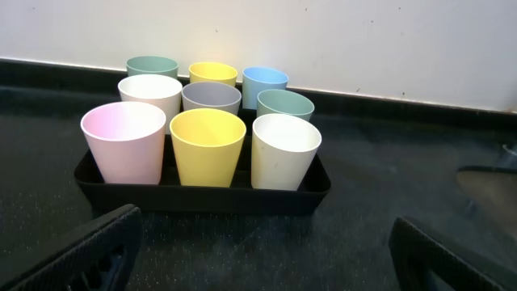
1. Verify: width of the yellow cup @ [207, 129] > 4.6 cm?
yep
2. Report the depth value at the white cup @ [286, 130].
32.5 cm
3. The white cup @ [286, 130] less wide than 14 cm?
yep
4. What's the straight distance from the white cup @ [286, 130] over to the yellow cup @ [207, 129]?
9.6 cm
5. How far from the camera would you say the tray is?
26.7 cm
